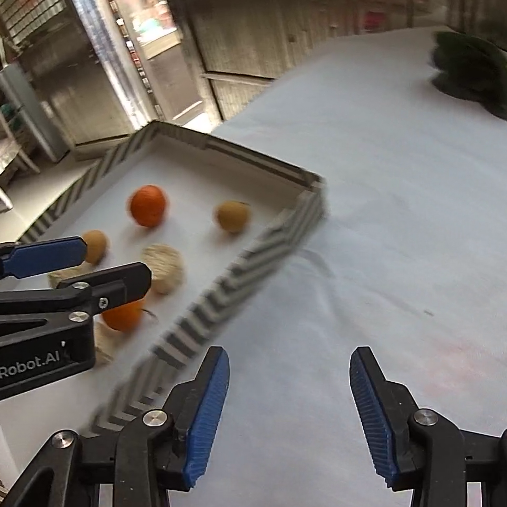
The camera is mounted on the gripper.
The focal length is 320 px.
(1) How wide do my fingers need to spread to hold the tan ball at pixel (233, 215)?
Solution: 2.5 centimetres.
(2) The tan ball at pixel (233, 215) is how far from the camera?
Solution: 21.9 centimetres.
